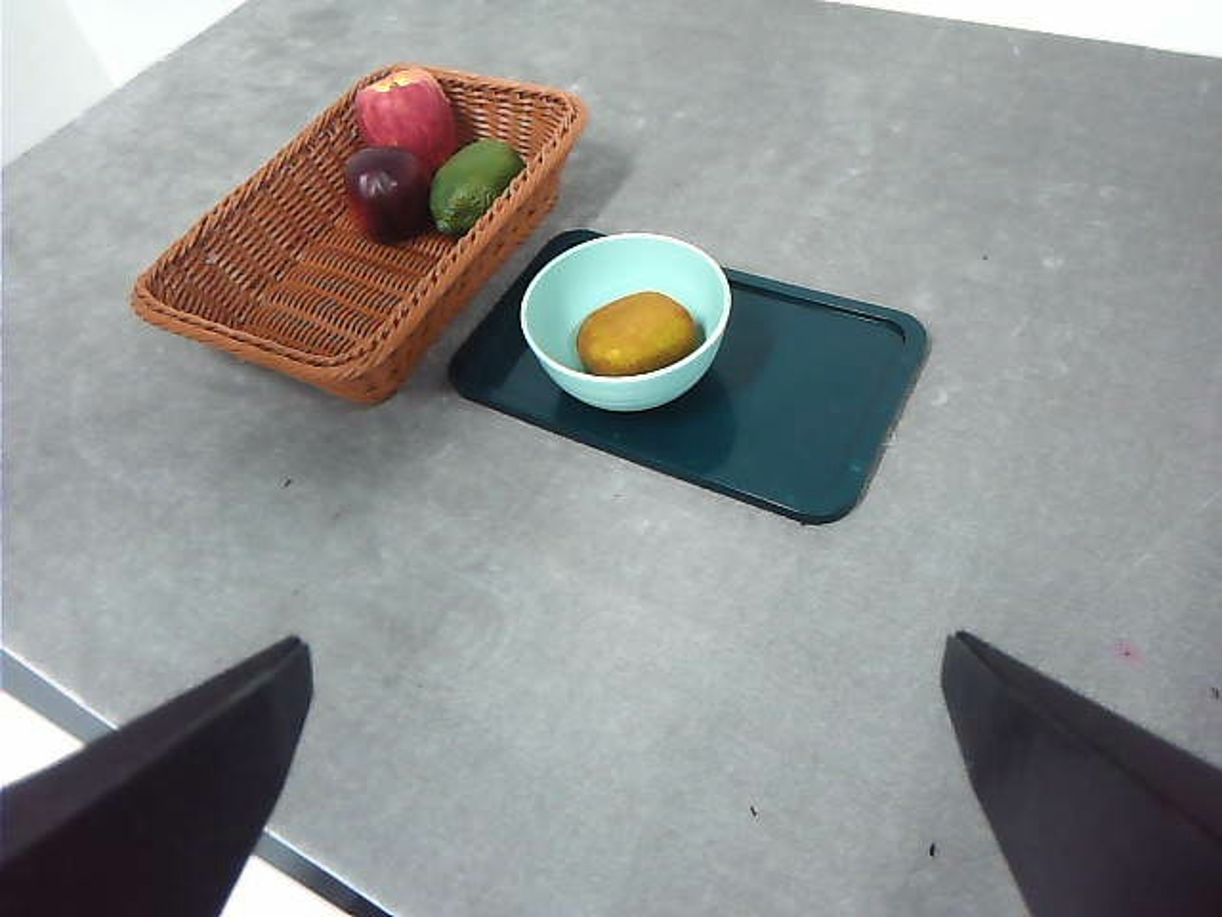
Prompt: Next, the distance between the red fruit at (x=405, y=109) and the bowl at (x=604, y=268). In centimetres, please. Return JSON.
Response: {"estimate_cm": 20.4}

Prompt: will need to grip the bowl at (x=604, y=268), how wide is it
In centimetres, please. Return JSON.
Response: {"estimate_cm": 11.5}

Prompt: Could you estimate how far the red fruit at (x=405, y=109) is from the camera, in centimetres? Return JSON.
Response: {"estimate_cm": 60.3}

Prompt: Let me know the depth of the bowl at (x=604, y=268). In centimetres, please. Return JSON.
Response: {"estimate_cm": 52.7}

